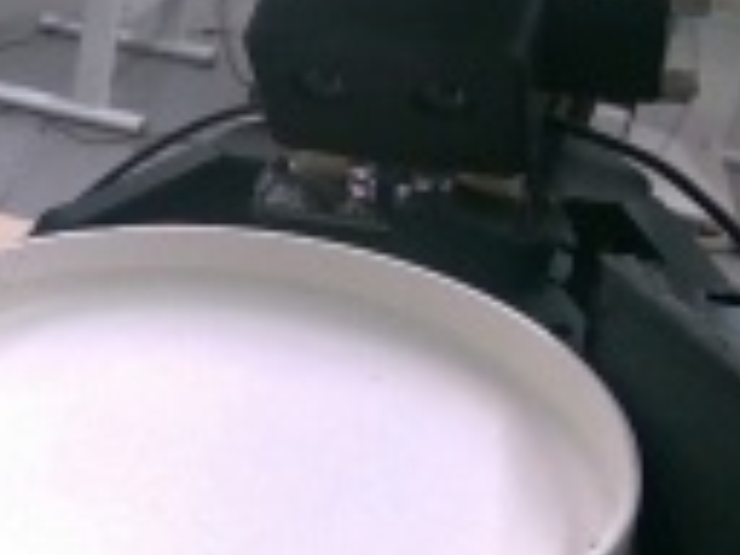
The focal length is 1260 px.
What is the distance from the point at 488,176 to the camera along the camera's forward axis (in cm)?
19.3

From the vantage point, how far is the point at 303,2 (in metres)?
0.18

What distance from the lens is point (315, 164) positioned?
0.20 meters

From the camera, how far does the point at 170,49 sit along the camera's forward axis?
10.642ft

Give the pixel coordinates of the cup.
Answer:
[234,482]

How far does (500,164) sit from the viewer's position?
7.49 inches
